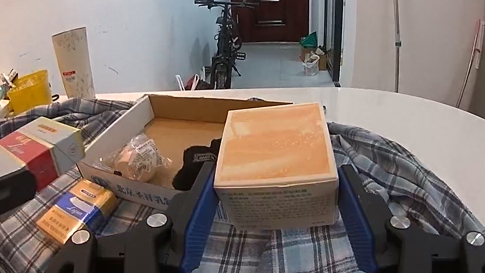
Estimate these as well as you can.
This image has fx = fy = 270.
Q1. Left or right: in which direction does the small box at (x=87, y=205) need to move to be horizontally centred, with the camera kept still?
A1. Right

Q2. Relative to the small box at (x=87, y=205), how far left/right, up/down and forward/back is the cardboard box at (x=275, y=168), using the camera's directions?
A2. 7.5in to the right, 3.1in up, 4.0in back

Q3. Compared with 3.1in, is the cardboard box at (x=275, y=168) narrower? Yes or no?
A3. Yes

